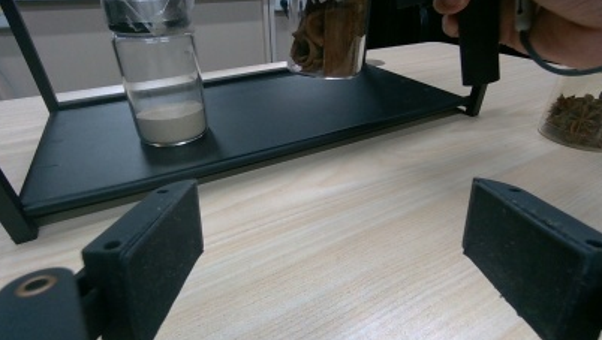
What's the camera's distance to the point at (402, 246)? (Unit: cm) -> The point at (402, 246) sits about 18.0 cm away.
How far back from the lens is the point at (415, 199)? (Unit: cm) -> I'd estimate 21.6 cm.
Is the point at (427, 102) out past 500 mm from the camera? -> No
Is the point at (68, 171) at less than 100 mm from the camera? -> No
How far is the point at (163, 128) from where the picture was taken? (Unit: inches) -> Maybe 10.0 in.
